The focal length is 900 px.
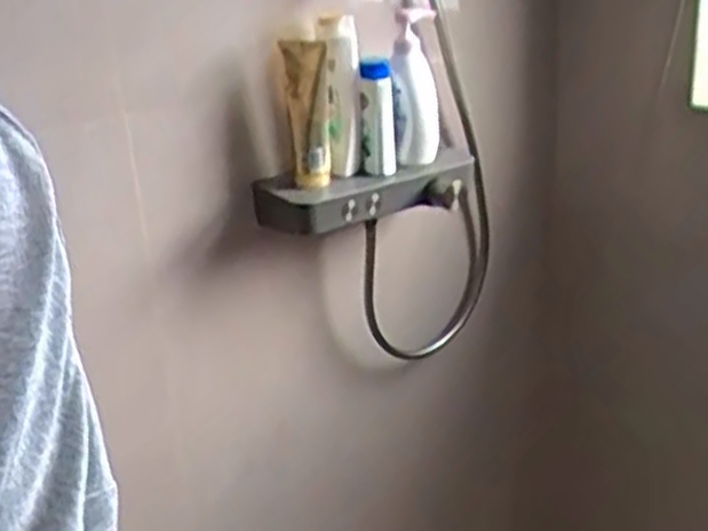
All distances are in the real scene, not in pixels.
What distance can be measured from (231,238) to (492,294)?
560 mm

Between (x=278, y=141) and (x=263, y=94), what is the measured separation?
0.218ft

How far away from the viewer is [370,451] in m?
1.841

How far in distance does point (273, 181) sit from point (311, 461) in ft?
2.346

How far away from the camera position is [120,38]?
1203 mm

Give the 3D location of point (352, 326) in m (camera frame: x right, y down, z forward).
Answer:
(-0.002, 0.096, 1.417)

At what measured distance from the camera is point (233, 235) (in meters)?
1.464

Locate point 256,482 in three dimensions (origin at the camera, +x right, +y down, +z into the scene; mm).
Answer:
(-186, 415, 1719)

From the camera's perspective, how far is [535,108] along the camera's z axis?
5.192ft

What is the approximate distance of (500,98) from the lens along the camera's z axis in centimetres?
164.7

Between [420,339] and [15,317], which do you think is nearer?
[15,317]

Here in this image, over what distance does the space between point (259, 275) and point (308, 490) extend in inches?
22.60

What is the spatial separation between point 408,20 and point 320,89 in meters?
0.163

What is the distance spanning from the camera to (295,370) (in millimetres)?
1501

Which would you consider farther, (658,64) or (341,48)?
(658,64)

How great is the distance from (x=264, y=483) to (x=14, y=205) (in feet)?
5.107

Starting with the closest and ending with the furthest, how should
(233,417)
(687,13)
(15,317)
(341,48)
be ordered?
(15,317), (341,48), (687,13), (233,417)

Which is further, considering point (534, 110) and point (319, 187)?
point (534, 110)

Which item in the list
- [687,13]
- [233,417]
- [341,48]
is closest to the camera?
[341,48]

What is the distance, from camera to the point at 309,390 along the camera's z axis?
5.087 feet

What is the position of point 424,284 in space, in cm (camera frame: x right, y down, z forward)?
(11.1, 3.0, 141.1)

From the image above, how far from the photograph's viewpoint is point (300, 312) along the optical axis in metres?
1.457

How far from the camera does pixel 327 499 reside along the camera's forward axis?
182.4 cm
